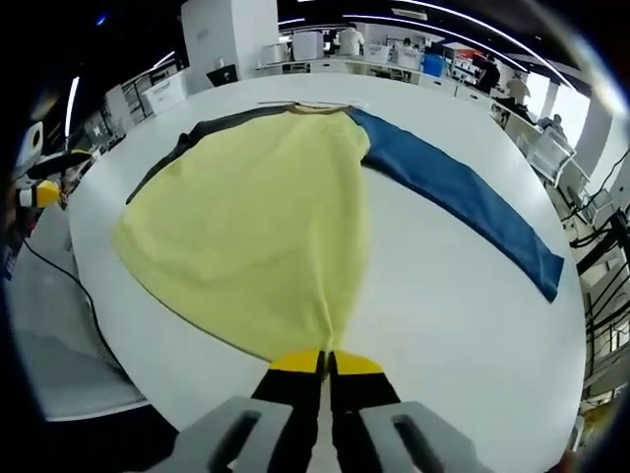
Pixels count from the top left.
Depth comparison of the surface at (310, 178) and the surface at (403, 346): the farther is the surface at (310, 178).
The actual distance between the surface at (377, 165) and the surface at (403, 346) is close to 195 millimetres.
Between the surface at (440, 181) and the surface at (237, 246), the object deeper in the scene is the surface at (440, 181).
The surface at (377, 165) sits 223 millimetres from the camera.
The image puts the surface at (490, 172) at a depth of 234 millimetres.
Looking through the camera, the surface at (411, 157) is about 234 millimetres away.
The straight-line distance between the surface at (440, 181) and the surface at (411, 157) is 54 millimetres.
